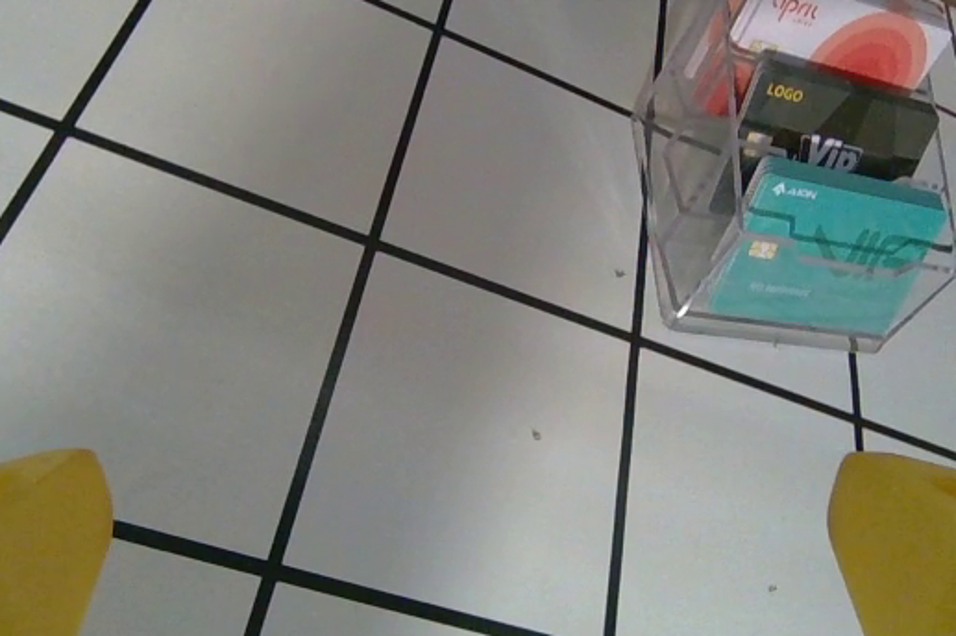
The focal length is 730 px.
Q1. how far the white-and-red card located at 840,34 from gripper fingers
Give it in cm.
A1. 24.5 cm

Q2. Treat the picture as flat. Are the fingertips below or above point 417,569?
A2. above

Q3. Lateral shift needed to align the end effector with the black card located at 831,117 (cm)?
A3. 13.5 cm right

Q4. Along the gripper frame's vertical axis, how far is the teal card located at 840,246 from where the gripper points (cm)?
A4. 5.2 cm down

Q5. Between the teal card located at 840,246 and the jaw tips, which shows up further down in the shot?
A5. the jaw tips

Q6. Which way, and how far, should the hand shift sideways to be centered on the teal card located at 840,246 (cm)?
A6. 13.6 cm right

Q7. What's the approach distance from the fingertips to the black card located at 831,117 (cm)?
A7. 18.9 cm

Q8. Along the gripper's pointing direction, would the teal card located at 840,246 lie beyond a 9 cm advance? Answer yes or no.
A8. yes

